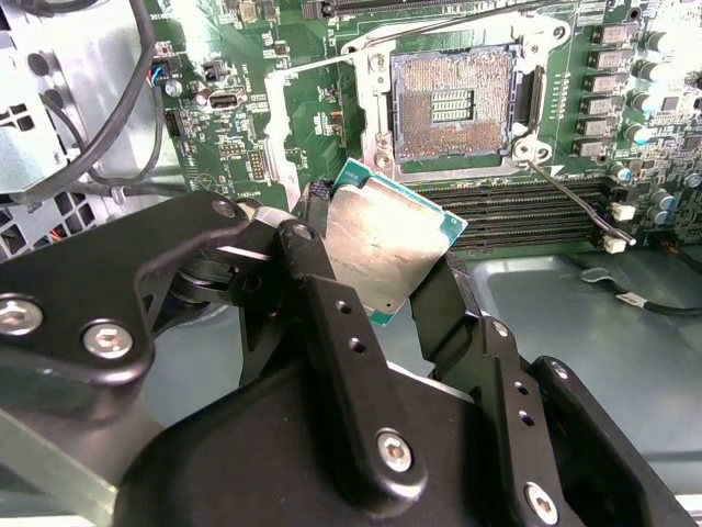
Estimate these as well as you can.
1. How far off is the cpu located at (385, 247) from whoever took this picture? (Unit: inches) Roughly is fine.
Roughly 6 in
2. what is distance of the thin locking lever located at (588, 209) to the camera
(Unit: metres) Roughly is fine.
Roughly 0.19 m
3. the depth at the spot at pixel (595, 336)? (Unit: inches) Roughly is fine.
Roughly 8 in
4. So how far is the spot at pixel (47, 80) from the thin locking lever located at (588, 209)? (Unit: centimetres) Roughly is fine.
Roughly 27 cm
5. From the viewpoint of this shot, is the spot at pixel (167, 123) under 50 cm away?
Yes
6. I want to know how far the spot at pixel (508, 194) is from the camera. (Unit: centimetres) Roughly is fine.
Roughly 23 cm
